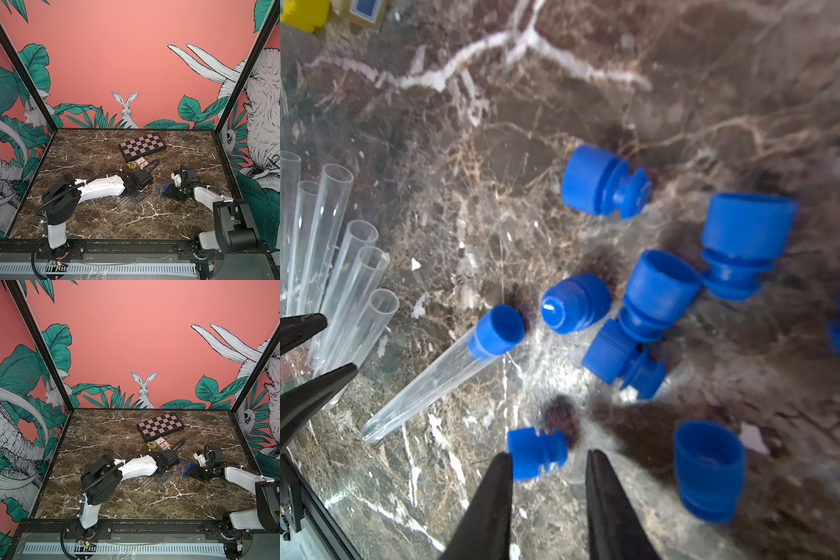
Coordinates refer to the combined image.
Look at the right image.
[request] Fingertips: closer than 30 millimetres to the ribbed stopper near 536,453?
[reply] yes
